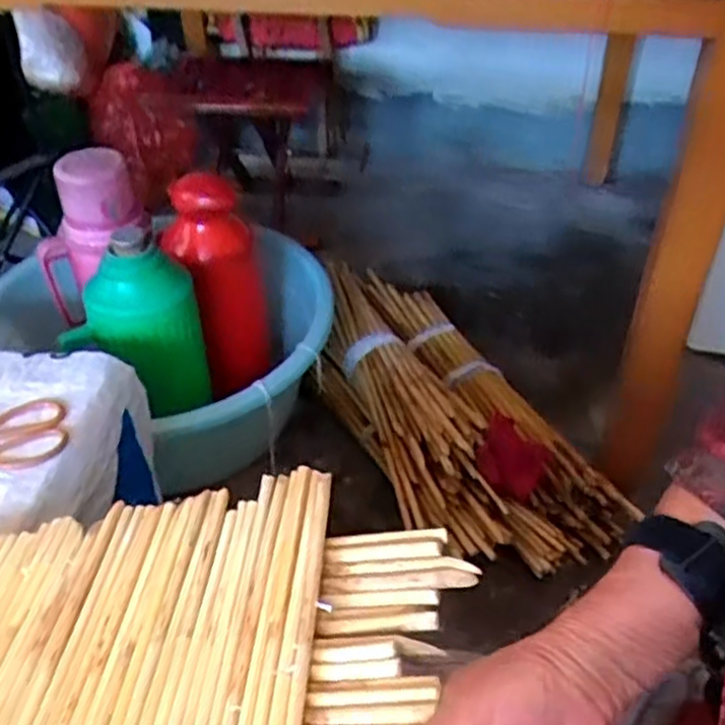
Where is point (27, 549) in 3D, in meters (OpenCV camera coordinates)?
(-0.226, 0.127, 0.493)

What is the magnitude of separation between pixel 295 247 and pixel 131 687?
2.422ft

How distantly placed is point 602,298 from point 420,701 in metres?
1.001

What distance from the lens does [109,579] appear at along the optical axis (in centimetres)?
44.9

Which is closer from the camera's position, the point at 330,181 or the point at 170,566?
the point at 170,566

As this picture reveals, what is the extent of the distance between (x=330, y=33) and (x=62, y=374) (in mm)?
1038

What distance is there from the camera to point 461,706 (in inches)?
12.65

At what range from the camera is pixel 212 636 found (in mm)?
397

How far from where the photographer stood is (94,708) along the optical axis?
14.91 inches

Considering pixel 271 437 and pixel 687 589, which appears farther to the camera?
pixel 271 437

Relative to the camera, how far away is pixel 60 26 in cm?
133.3

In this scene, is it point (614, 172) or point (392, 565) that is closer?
point (392, 565)

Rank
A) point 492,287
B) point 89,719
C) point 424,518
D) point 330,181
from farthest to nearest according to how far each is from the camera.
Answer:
point 330,181
point 492,287
point 424,518
point 89,719

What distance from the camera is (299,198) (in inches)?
57.02

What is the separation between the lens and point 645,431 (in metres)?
1.058

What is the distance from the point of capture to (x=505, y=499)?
84.9 cm

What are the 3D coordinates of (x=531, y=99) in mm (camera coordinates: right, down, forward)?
(313, -488, 1352)

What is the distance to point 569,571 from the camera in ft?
2.756

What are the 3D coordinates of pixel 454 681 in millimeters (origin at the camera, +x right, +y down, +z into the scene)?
(42, 148, 337)

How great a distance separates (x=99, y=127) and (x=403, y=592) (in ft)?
4.105

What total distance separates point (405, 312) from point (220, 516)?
2.314ft

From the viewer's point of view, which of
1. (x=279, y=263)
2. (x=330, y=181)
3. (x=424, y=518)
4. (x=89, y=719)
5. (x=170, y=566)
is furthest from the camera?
(x=330, y=181)

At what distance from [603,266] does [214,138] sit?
771 millimetres
